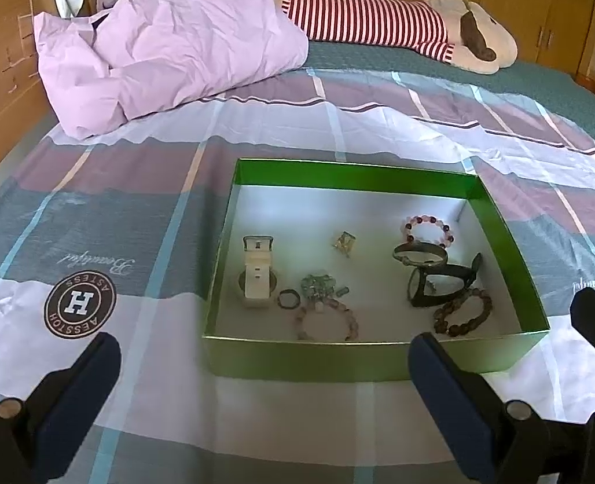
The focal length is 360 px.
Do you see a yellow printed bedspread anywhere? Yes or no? No
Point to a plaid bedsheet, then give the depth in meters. (101, 237), 0.359 m
